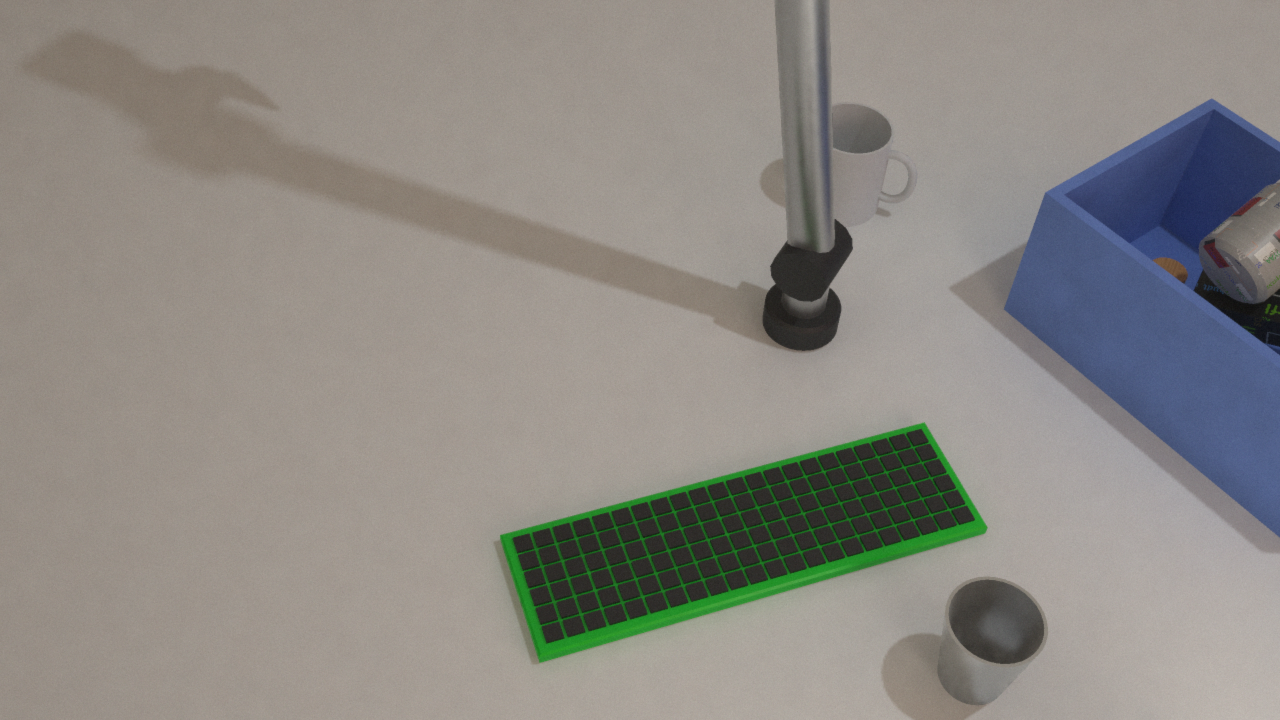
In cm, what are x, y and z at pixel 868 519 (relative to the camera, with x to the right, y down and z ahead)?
(21.2, 14.8, 123.1)

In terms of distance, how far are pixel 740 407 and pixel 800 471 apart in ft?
0.344

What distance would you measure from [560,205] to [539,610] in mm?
534

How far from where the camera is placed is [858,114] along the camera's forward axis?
1492mm

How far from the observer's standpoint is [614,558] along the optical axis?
1.195 metres

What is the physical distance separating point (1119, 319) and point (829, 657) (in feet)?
1.474

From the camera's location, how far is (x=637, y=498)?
48.96 inches

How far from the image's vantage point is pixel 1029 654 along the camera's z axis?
109.1cm

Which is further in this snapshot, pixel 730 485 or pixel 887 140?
pixel 887 140

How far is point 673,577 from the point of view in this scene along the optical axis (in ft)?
3.885

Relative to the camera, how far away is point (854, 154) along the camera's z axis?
56.21 inches

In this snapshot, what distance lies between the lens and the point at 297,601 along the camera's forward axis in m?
1.176

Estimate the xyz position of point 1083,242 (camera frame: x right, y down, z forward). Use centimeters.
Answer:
(43.2, -11.4, 129.1)

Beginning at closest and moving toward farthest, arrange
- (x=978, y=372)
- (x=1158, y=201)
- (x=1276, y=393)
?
(x=1276, y=393) < (x=978, y=372) < (x=1158, y=201)

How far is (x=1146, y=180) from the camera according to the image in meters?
1.410

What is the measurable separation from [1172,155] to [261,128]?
1037 millimetres

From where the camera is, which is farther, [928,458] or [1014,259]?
[1014,259]
